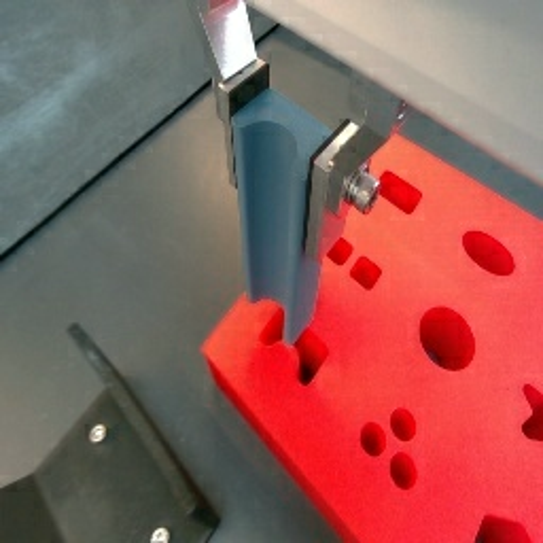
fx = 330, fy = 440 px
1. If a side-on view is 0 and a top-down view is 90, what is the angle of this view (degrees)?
approximately 56°
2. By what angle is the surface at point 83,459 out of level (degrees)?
approximately 2°
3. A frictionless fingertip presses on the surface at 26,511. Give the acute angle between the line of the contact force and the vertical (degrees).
approximately 53°
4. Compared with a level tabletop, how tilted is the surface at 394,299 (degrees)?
approximately 0°
